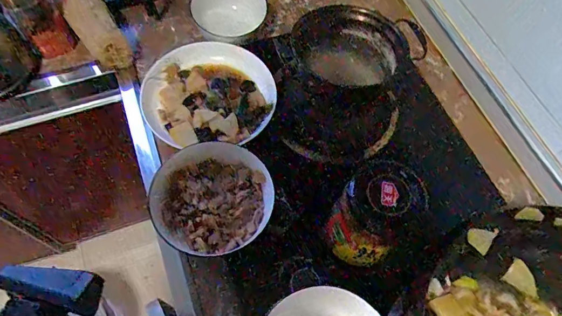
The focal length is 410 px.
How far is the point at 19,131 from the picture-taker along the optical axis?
716mm

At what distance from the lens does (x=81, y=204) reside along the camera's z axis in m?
0.87

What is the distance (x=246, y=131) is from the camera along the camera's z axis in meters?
0.60

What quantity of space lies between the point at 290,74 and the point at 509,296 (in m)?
0.42

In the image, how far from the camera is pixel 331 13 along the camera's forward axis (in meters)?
0.62

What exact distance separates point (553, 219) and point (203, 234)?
408 mm

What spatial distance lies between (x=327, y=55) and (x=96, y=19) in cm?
40.7

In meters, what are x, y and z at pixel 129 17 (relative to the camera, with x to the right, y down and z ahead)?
(-0.288, -0.267, 0.773)

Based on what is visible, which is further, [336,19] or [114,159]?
[114,159]

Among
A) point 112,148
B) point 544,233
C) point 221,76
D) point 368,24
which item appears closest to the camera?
point 544,233

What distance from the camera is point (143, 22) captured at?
2.641 feet

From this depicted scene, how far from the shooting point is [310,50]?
2.033 ft

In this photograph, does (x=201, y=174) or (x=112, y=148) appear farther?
(x=112, y=148)

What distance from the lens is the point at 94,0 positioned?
626 mm

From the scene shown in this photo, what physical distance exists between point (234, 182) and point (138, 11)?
1.399 feet

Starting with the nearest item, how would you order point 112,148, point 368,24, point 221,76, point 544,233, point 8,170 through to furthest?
point 544,233, point 368,24, point 221,76, point 8,170, point 112,148

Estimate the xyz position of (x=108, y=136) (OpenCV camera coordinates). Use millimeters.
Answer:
(-355, -45, 835)

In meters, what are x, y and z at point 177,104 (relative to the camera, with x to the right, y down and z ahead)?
(-0.162, -0.084, 0.633)

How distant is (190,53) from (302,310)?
0.46 metres

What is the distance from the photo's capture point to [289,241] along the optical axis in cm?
53.8

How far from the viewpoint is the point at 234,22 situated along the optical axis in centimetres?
81.9

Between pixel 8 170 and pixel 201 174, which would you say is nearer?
pixel 201 174

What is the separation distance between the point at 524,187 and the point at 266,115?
1.338ft
